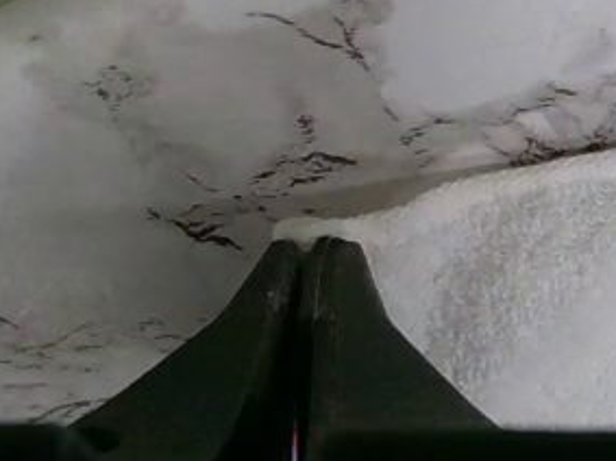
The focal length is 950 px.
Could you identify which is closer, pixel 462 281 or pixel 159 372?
pixel 159 372

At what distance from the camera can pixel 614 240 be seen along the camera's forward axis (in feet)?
0.56

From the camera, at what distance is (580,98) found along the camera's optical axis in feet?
0.54

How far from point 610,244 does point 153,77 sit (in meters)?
0.09

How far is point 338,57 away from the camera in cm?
15.7

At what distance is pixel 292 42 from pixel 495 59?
3.5cm

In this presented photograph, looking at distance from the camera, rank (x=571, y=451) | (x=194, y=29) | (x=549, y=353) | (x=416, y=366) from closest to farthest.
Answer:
(x=571, y=451), (x=416, y=366), (x=194, y=29), (x=549, y=353)

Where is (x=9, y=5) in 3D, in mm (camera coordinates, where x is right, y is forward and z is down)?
(-47, 150, -36)

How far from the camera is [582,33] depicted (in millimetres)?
160

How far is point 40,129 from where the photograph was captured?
157 mm

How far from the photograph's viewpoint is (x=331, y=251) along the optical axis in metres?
0.14

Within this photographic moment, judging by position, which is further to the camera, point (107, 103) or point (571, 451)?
point (107, 103)

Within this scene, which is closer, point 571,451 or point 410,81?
point 571,451

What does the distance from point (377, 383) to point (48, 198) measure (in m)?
0.09

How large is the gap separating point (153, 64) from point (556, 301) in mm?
83

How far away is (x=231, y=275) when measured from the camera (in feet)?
0.55

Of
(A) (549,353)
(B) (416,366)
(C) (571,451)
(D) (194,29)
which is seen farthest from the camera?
(A) (549,353)

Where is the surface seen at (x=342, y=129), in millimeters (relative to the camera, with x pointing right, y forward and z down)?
(6, 162, -18)

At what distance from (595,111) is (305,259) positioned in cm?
6.4

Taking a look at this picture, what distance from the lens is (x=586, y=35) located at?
0.525 ft

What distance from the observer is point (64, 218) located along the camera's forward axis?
0.16 metres

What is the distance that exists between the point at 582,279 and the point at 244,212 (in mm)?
62

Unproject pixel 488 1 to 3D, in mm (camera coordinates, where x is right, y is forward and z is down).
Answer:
(31, 157, -39)
